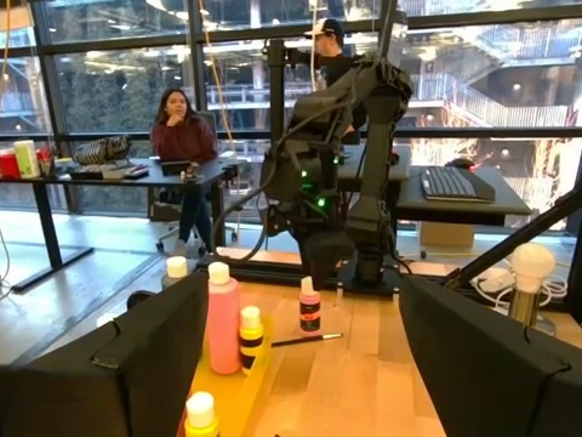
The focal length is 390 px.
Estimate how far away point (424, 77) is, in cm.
316.0
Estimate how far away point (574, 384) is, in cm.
5.4
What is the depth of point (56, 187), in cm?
410.1
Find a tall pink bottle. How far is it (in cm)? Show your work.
Location: (223, 285)
Opposite edges: (222, 262), (224, 374)
Size in the image = sqrt((224 - 222)**2 + (374 - 262)**2) = 112 px
True size ~ 16.4 cm
Depth = focal length * true size / size in the image = 390 * 16.4 / 112 = 57.1 cm
